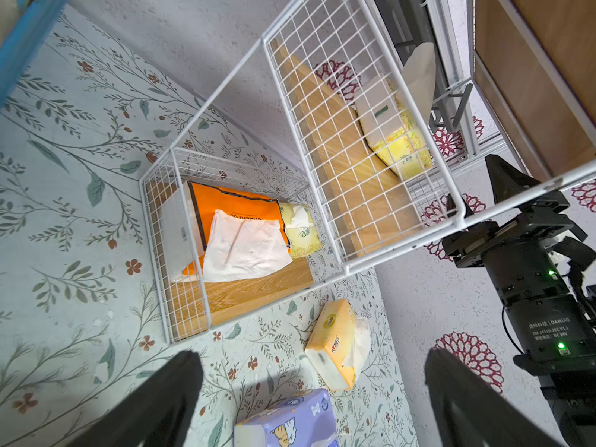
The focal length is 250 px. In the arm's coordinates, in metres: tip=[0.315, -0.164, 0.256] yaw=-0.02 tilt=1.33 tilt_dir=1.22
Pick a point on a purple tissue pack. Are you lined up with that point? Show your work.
Purple tissue pack: at (296, 422)
Going straight down, the gripper lands at: (87, 407)
Error right in the picture ≈ 0.200 m
Error up in the picture ≈ -0.004 m
Picture right, in the arm's axes = (cos(yaw), sin(yaw)) = (cos(-0.02), sin(-0.02)) = (1.000, -0.020)
Picture up, in the arm's axes = (-sin(yaw), cos(yaw)) = (0.020, 1.000)
Move = error right × picture right + error up × picture up = 0.200 × (1.000, -0.020) + (-0.004) × (0.020, 1.000) = (0.200, -0.008) m
Target = tip + move = (0.315, -0.164) + (0.200, -0.008) = (0.515, -0.172) m
Length of the move = √(0.200² + (-0.008)²) = 0.200 m
Lined up (within 0.02 m)? 0.200 ≥ 0.02, so no
